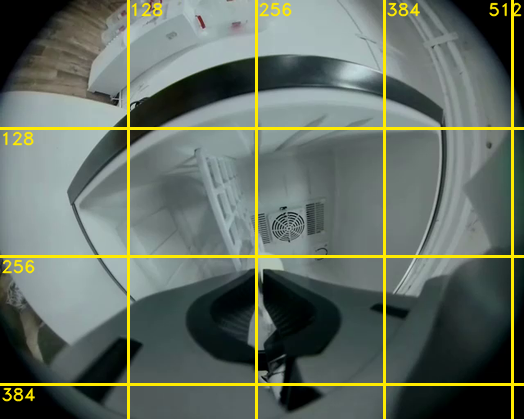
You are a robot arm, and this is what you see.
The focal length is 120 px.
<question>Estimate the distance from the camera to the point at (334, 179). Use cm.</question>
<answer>Maybe 26.1 cm.</answer>
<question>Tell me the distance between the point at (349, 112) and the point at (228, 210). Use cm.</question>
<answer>~13.4 cm</answer>
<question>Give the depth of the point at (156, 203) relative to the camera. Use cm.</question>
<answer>19.5 cm or so.</answer>
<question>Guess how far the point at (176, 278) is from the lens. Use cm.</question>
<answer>Maybe 20.2 cm.</answer>
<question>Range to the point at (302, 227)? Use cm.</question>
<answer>The camera is 29.8 cm from the point at (302, 227).</answer>
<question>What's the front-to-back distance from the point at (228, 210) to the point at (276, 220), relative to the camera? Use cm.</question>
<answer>By about 15.4 cm.</answer>
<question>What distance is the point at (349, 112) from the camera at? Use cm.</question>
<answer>Looks like 5.1 cm.</answer>
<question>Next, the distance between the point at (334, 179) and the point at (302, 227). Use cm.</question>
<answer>approx 14.1 cm</answer>
